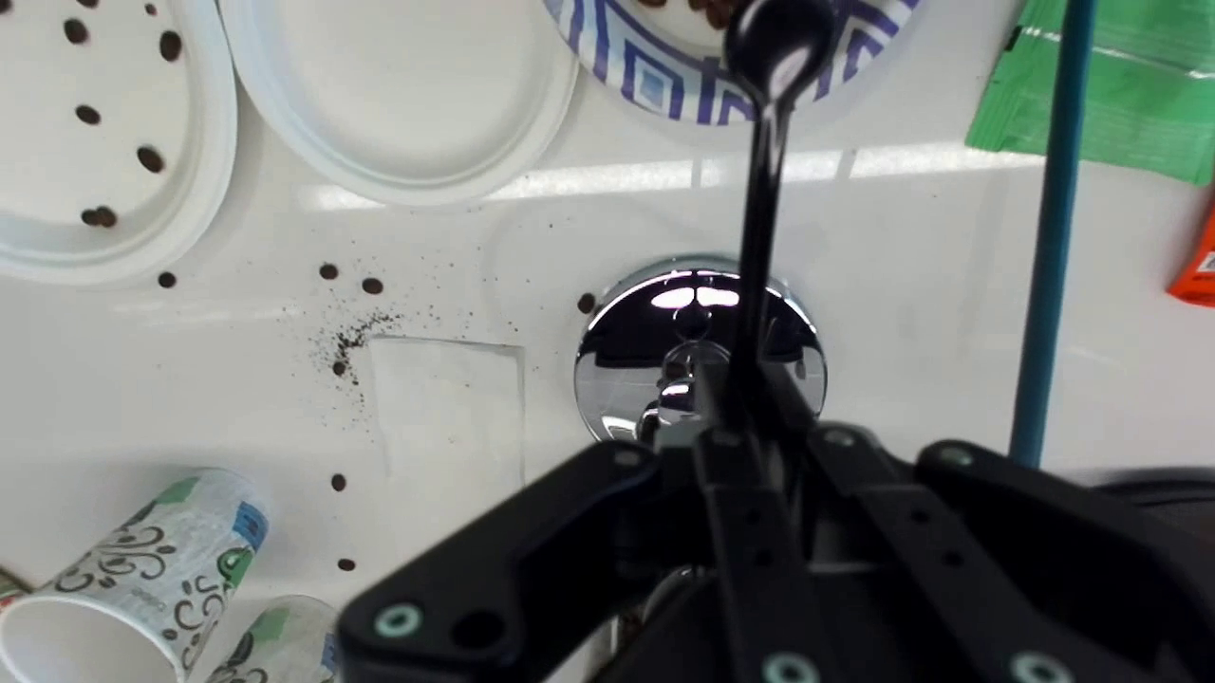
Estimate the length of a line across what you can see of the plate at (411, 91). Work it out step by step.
Physical size ≈ 13.8 cm
Edge pixels: (254, 102), (568, 102)
Size in pixels = 568 - 254 = 314 px
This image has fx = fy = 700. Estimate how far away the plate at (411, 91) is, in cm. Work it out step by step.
Depth = focal length · physical size / size in pixels = 700 · 13.8 / 314 = 30.8 cm
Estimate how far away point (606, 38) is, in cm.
26.8
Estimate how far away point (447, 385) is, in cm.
37.9
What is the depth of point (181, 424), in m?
0.406
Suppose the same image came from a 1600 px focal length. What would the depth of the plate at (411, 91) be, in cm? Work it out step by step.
Depth = focal length · physical size / size in pixels = 1600 · 13.8 / 314 = 70.3 cm
